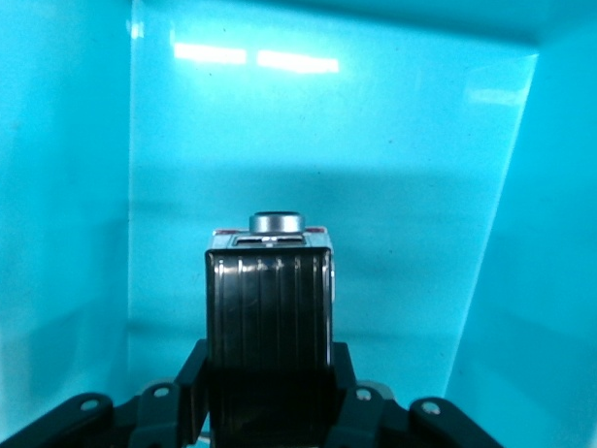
pixel (488, 387) vs the white jeep toy at pixel (269, 313) closest:
The white jeep toy at pixel (269, 313).
distance camera to pixel (535, 309):
0.185 m.
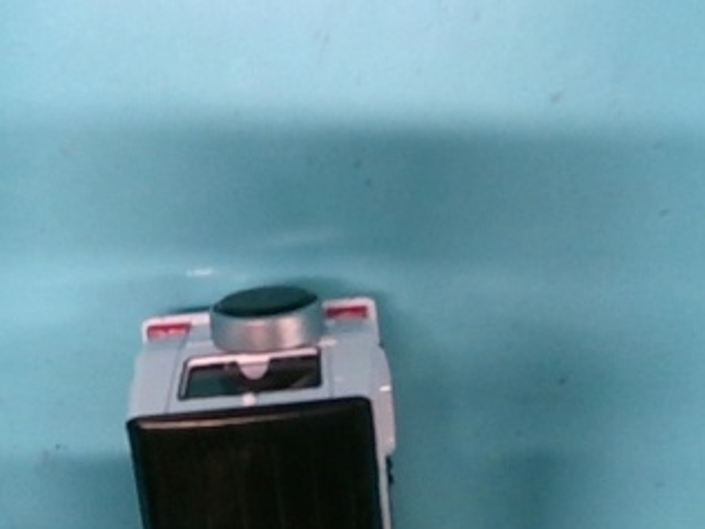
pixel (123, 411) vs pixel (331, 391) closest:
Pixel (331, 391).
distance camera to pixel (175, 369):
0.161 m.
